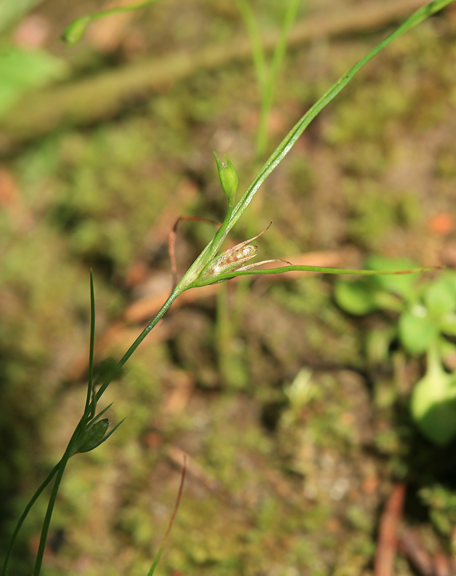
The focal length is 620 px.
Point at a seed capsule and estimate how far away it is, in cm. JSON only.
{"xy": [231, 259], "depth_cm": 4.5}
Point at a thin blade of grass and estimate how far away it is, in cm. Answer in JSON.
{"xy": [326, 271], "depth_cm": 4.3}
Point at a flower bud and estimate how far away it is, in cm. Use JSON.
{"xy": [227, 178], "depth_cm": 4.4}
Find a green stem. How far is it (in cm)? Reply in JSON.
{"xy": [91, 351], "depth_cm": 4.5}
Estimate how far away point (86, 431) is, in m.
0.046
